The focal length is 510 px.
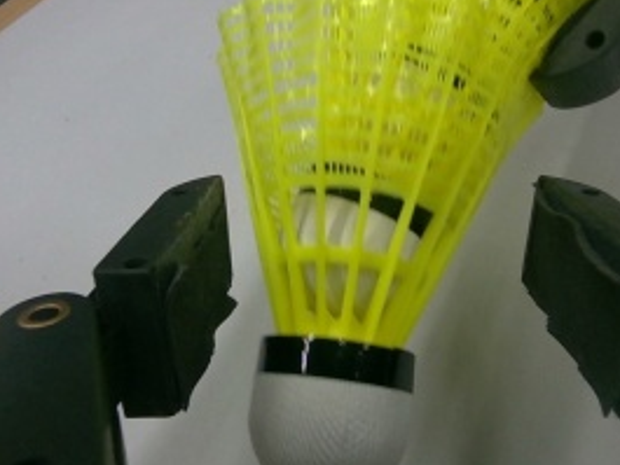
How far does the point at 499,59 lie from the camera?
0.291ft

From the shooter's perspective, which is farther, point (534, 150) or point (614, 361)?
point (534, 150)

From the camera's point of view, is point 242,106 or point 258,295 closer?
point 242,106

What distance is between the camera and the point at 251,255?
18.0 cm

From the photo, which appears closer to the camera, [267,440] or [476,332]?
[267,440]

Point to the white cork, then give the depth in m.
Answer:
(328, 433), 0.078 m

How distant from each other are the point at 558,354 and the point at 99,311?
114 mm

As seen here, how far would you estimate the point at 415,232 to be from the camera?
8.8cm

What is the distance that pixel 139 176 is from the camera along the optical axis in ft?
0.73

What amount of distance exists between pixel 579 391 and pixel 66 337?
11.8 cm

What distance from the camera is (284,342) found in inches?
3.28

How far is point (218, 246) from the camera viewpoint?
0.10 metres

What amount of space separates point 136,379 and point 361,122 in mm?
55

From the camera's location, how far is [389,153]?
0.09m

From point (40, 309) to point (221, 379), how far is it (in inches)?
3.37

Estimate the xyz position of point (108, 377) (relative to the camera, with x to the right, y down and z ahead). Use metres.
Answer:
(-0.027, 0.019, 0.070)

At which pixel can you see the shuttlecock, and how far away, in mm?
[363, 164], 87 mm

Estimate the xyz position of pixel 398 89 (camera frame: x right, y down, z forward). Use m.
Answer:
(0.015, -0.025, 0.087)

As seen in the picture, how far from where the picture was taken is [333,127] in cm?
8.9
